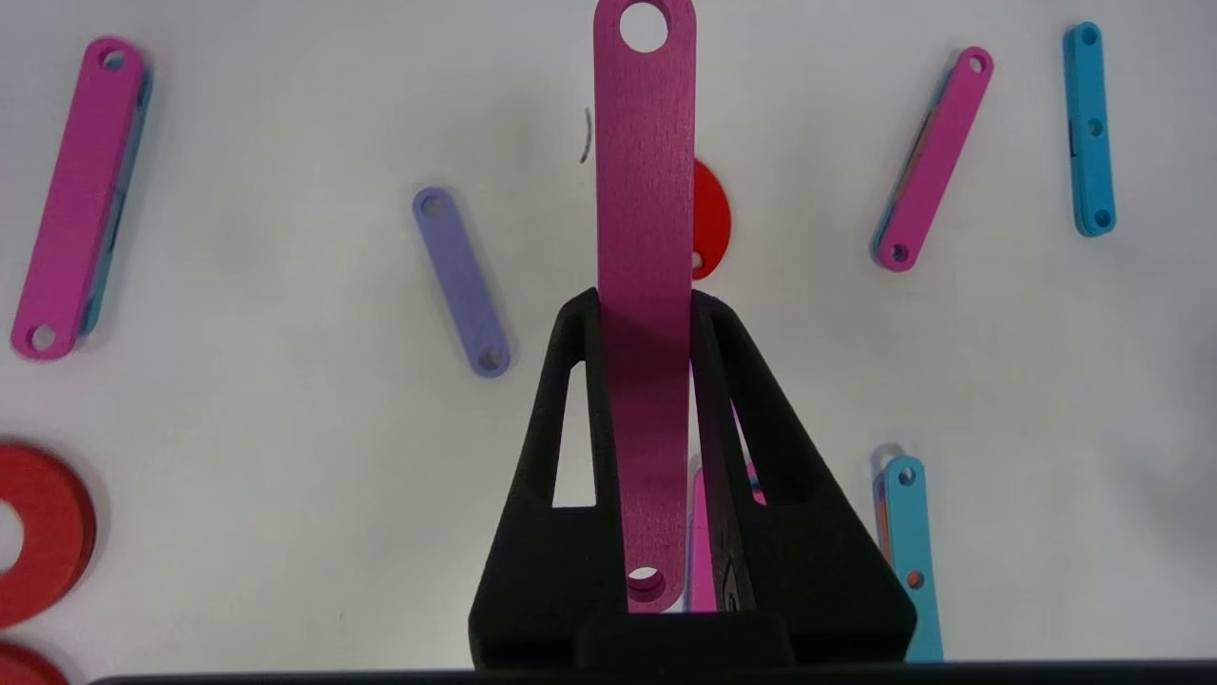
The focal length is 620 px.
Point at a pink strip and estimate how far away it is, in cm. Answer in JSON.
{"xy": [640, 343], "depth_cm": 12.2}
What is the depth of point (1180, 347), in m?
0.336
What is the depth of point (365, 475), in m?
0.263
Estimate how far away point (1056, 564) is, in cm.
31.5
